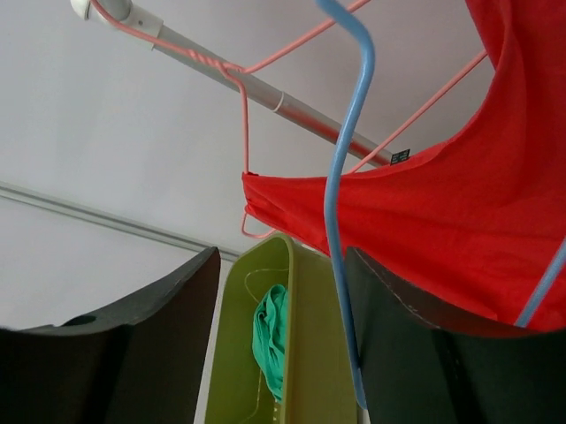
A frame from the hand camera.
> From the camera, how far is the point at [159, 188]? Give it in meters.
0.749 meters.
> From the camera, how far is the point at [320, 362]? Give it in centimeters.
52.5 centimeters.
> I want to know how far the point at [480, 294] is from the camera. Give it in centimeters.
37.0 centimeters.
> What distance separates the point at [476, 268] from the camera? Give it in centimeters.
36.1 centimeters.
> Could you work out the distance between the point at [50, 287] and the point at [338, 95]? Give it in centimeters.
73.6 centimeters.
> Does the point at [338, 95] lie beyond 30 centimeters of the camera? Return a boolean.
True
